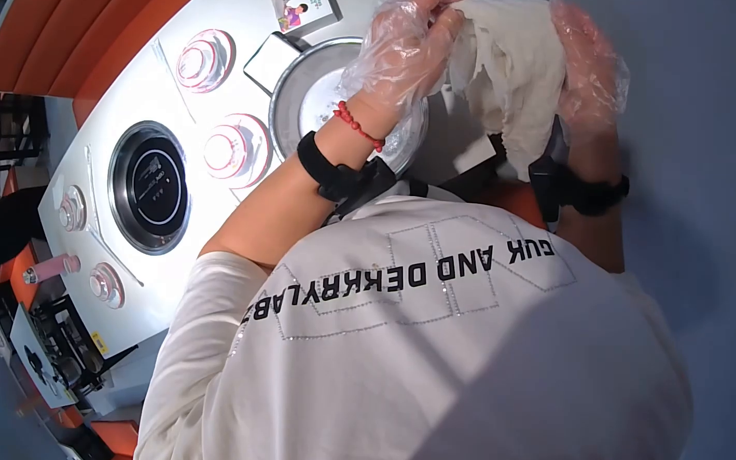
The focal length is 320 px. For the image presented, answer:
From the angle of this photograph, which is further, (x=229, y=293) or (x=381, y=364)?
(x=229, y=293)

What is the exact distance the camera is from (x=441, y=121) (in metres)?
0.60

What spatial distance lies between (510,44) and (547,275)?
186mm

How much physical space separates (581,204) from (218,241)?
0.36m

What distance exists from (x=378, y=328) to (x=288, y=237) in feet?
0.48

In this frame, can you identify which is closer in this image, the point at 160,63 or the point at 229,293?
the point at 229,293

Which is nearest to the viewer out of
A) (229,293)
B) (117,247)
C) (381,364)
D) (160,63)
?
(381,364)

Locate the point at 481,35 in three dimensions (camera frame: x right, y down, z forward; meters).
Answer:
(0.098, -0.163, 0.221)

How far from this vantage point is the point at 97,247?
2.629ft

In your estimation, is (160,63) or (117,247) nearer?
(160,63)

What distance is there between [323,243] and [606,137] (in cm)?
25.7

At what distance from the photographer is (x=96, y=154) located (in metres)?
0.73

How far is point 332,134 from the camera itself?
0.26m

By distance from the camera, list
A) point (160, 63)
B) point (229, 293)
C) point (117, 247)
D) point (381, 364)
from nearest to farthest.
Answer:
point (381, 364) < point (229, 293) < point (160, 63) < point (117, 247)

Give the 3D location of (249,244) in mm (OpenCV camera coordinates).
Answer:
(-108, 14, 278)

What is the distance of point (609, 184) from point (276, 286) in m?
0.30

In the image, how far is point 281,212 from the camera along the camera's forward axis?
276 mm

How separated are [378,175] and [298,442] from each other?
251mm

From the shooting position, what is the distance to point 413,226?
21.5 centimetres

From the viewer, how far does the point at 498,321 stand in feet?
0.54

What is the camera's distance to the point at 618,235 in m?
0.27

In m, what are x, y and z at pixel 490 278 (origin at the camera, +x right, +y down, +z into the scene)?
(0.074, 0.030, 0.182)

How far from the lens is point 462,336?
16.2 cm
